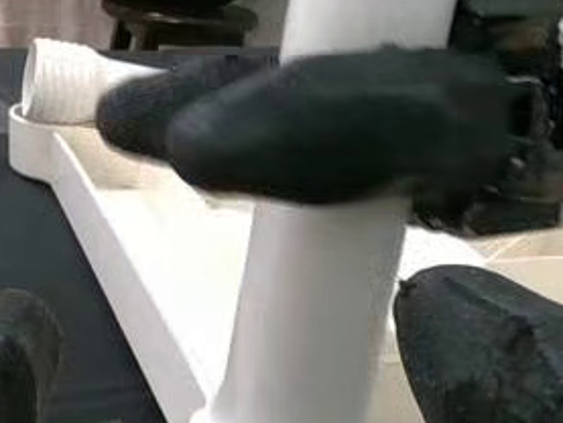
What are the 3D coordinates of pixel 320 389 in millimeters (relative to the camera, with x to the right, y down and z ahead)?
(9, 42, 200)

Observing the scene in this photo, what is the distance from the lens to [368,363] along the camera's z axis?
0.664 ft

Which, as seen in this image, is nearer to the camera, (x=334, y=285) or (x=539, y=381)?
(x=539, y=381)

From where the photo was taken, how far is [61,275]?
0.387m

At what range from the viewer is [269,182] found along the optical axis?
6.34 inches

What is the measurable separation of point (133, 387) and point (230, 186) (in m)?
0.178

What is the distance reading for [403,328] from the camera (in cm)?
10.7

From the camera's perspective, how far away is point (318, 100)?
158 mm

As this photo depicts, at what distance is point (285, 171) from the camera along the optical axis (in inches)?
6.28

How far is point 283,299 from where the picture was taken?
0.192 meters

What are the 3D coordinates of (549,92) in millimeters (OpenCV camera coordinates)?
(60, -27, 195)

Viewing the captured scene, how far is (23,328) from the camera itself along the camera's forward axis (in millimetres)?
90

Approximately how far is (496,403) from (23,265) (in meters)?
0.344

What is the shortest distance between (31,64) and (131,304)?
215 mm

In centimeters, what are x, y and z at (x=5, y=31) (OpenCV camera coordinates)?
(-48.2, -31.6, 139.8)

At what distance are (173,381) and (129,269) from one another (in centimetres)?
6.8

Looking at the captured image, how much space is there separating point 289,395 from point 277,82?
80 mm

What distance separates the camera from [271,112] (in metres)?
0.157
